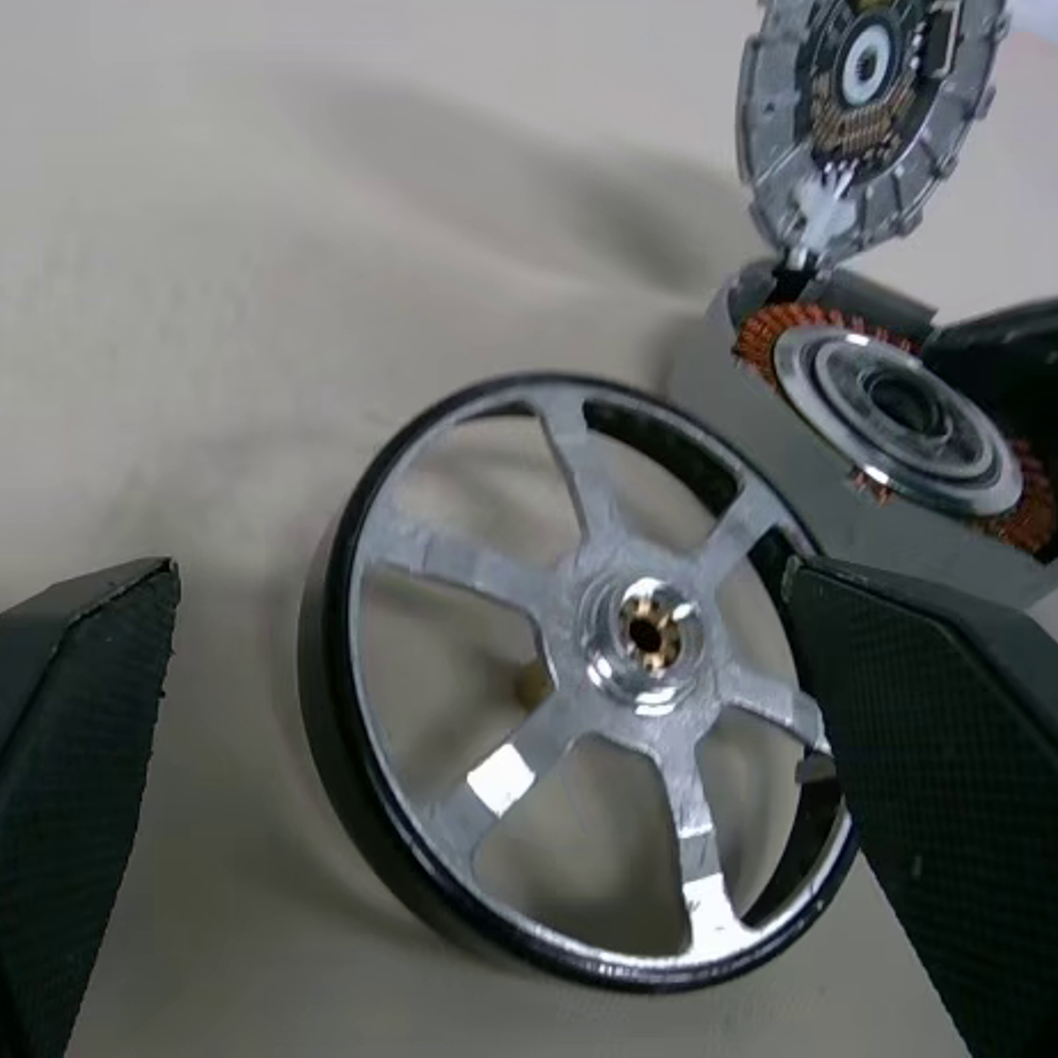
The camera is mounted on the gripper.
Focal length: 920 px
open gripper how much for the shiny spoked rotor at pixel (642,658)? about 6.1 centimetres
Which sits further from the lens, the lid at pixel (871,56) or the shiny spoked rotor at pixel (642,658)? the lid
